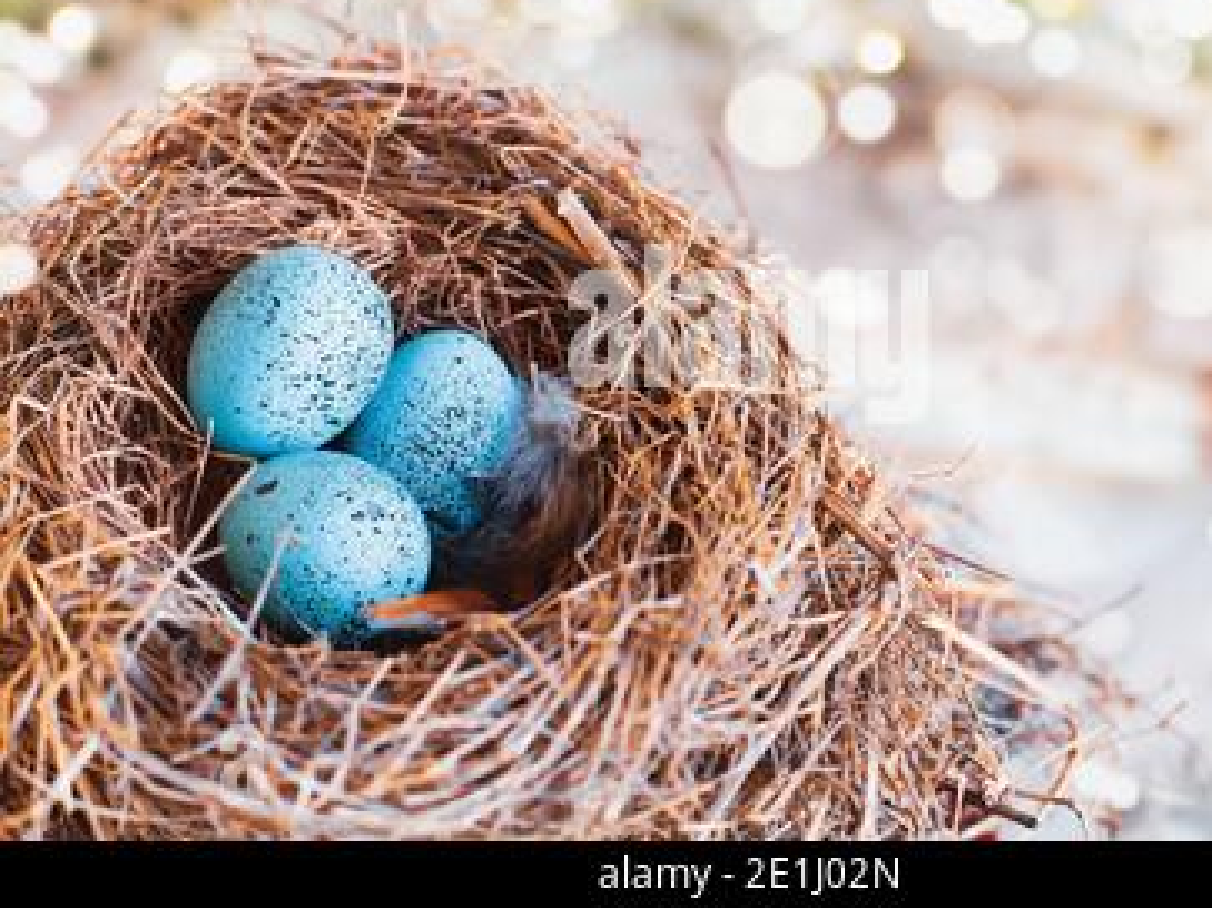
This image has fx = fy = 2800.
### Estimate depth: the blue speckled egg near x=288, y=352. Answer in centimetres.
~34.7 cm.

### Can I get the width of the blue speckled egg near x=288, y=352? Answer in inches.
~0.9 in.

